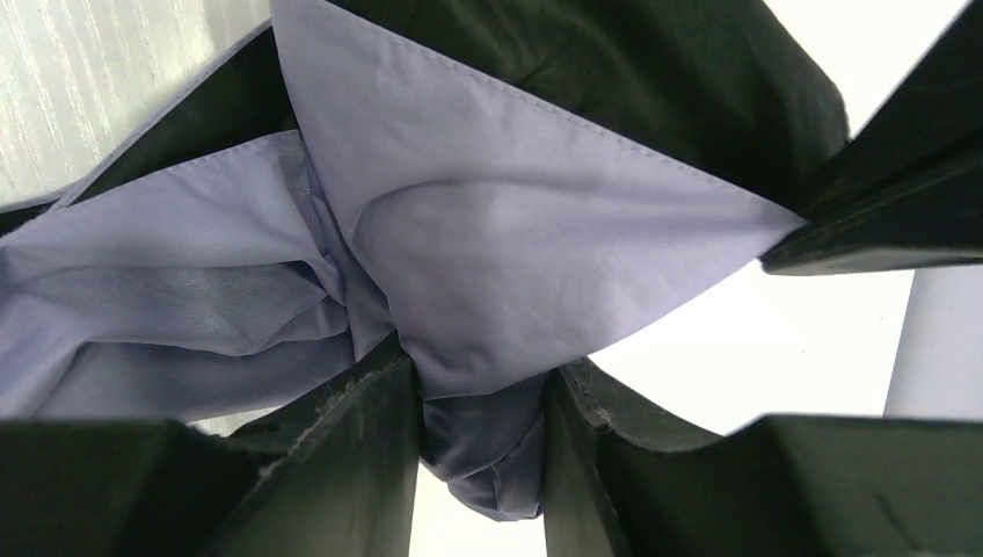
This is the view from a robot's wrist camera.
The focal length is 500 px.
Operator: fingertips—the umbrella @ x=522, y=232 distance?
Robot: around 6.0 centimetres
